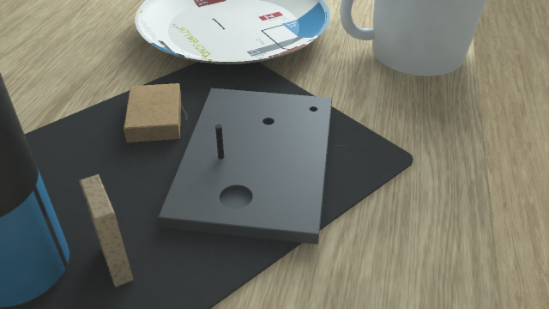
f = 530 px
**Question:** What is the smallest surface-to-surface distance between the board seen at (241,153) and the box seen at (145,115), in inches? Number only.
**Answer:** 0.4

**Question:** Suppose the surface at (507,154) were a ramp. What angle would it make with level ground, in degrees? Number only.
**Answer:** 0

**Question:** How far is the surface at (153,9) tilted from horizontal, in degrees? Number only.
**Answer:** 33

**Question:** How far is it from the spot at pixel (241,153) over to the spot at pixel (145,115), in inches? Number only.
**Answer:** 3.1

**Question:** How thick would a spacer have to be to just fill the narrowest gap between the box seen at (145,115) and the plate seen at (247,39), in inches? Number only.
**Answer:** 1.1

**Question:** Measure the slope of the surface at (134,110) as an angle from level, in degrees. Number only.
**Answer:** 0

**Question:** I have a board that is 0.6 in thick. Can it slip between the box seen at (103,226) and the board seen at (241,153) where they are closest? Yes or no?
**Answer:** Yes.

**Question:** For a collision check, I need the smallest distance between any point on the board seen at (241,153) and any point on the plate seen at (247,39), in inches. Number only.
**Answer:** 1.0

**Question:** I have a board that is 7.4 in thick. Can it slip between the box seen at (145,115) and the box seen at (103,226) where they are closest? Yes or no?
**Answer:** No.

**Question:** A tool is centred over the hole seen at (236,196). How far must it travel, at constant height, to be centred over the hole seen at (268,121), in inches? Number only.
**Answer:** 3.1

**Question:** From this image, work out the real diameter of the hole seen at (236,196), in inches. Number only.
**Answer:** 0.8

